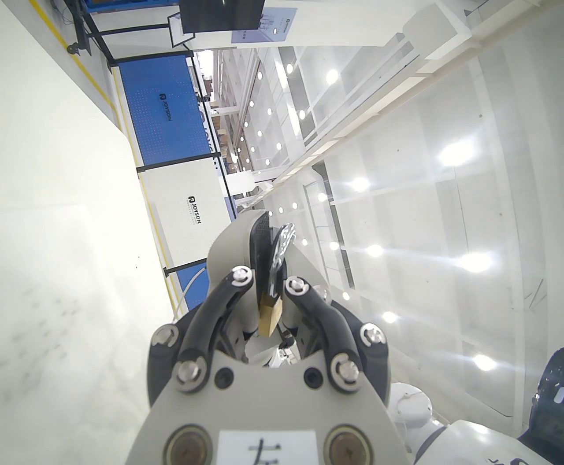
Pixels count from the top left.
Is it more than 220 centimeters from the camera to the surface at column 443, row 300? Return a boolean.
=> true
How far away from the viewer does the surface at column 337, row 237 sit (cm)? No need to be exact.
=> 607 centimeters.
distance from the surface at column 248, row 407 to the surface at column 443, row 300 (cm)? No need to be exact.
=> That's roughly 557 centimeters.
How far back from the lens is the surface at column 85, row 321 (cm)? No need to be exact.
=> About 23 centimeters from the camera.
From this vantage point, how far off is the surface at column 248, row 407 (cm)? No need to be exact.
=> Estimated at 5 centimeters.
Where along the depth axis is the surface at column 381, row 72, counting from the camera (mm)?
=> It's about 3717 millimeters away.
